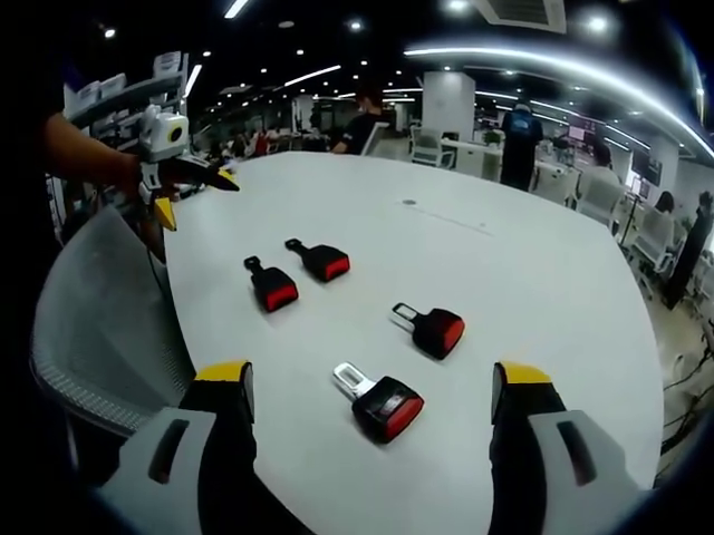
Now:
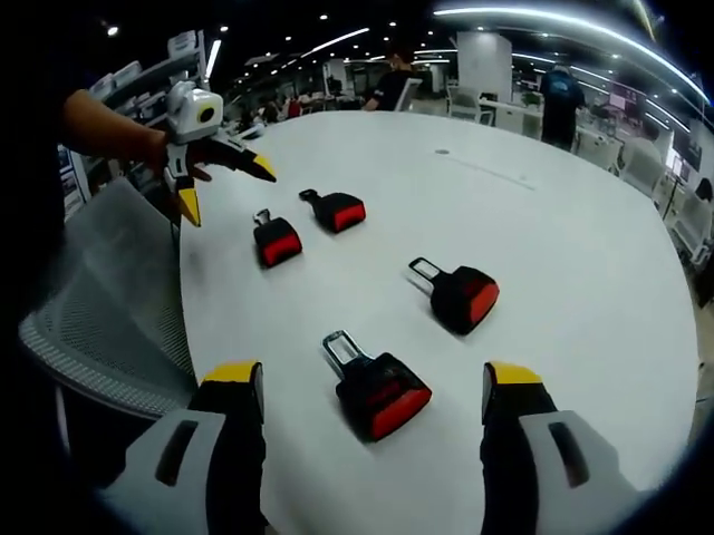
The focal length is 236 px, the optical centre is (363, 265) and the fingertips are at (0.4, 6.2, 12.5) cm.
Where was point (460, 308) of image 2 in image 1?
[436, 339]
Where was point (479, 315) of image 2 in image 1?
[451, 344]
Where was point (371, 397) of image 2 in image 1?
[378, 409]
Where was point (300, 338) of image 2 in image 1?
[311, 370]
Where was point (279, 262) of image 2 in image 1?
[278, 307]
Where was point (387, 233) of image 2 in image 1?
[369, 281]
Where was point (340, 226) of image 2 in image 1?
[329, 276]
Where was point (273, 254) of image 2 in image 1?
[274, 301]
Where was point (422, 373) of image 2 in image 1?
[413, 390]
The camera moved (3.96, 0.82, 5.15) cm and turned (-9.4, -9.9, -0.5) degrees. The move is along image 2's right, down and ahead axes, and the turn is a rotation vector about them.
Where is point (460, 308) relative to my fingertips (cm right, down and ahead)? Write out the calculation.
In image 1: (436, 339)
Lens distortion: small
Without the rotation = (436, 339) rotated by (9.4, 9.9, 0.5) degrees = (479, 303)
Shift in x = 479 - 460 = 19 px
Pixels from centre = 479 - 363 = 116 px
Depth = (focal length × move right - pixels from centre × move ahead) / shift = (236 × 3.96 - 116 × 5.15) / 19 = (934.56 - 597.4) / 19 = 337.16 / 19 = 17.7 cm
Right of the camera ≈ 7.8 cm
Down from the camera ≈ 3.5 cm
Offset = (right, down, depth) - fingertips = (7.8, 3.5, 17.7) - (0.4, 6.2, 12.5) = (7.4, -2.7, 5.2) cm
Would the fingertips close on that exact spot? no
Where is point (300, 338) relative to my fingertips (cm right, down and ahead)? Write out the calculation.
In image 1: (311, 370)
Lens distortion: small
Without the rotation = (311, 370) rotated by (9.4, 9.9, 0.5) degrees = (354, 324)
Shift in x = 354 - 300 = 54 px
Pixels from centre = 354 - 363 = -9 px
Depth = (focal length × move right - pixels from centre × move ahead) / shift = (236 × 3.96 - (-9) × 5.15) / 54 = (934.56 - (-46.35)) / 54 = 980.91 / 54 = 18.2 cm
Right of the camera ≈ -5.2 cm
Down from the camera ≈ 6.0 cm
Offset = (right, down, depth) - fingertips = (-5.2, 6.0, 18.2) - (0.4, 6.2, 12.5) = (-5.6, -0.2, 5.7) cm
Would the fingertips close on that exact spot? no
